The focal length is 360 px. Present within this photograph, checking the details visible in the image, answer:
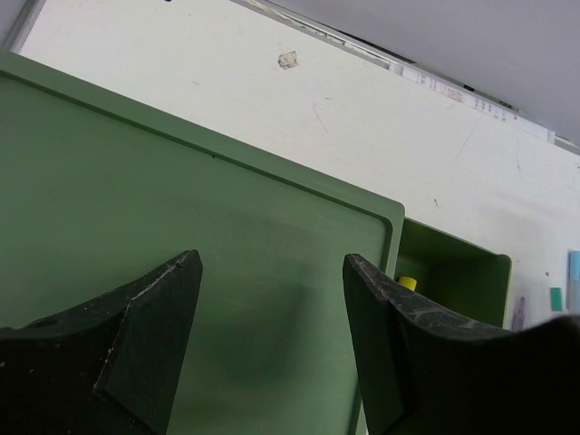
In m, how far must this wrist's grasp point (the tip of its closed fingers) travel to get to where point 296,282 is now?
0.021

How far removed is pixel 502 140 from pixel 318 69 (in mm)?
304

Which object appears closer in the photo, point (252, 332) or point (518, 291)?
point (252, 332)

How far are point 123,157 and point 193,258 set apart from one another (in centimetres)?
5.4

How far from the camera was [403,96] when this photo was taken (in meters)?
0.493

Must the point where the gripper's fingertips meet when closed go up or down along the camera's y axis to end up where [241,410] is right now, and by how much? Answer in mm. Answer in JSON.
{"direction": "down", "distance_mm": 61}

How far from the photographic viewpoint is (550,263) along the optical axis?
510 mm

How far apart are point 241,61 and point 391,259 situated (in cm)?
34.5

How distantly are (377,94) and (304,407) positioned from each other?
0.429 m

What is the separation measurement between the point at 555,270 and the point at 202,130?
0.567 m

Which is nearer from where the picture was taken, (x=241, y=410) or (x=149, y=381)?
(x=149, y=381)

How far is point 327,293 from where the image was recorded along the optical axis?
16.7 cm

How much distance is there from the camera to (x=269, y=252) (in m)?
0.162

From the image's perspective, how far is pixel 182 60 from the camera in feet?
1.332

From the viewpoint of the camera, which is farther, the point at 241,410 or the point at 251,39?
the point at 251,39

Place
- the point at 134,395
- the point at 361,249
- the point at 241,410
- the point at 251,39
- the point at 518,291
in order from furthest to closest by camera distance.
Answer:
the point at 518,291 → the point at 251,39 → the point at 361,249 → the point at 241,410 → the point at 134,395

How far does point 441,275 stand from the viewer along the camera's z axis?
9.73 inches

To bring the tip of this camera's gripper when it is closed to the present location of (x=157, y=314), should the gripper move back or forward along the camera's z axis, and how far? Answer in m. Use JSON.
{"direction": "back", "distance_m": 0.046}

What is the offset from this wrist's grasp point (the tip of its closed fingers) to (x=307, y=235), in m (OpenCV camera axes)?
(0.017, -0.010, 0.019)

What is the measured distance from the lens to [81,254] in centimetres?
13.9

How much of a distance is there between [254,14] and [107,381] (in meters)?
0.477

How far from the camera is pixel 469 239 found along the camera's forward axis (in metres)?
0.476

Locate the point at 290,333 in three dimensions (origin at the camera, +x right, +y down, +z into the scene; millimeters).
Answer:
(3, 50, 158)

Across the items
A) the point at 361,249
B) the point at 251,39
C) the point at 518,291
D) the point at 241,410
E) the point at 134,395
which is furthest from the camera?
the point at 518,291

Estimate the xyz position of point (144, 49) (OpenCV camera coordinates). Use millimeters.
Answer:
(-155, -192, 395)

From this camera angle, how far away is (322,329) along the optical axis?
0.163m

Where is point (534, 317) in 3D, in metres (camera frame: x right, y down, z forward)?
(0.343, 0.132, 0.481)
